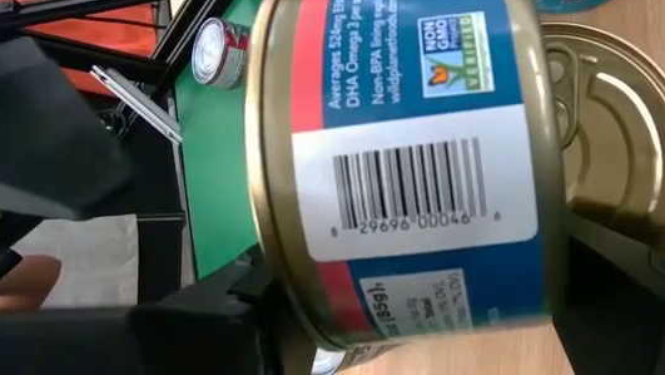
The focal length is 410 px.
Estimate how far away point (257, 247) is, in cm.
7.7
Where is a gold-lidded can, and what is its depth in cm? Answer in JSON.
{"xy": [628, 142], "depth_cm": 11.1}
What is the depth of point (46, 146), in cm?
8.5
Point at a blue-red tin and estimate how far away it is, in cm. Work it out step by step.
Position in the image: (402, 142)
Edge pixels: (248, 169), (554, 133)
Size in the image = sqrt((554 - 248)^2 + (169 - 133)^2) = 308 px
Real size ≈ 4.8 cm
Depth = focal length * real size / size in the image = 410 * 4.8 / 308 = 6.4 cm
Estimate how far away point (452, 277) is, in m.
0.07
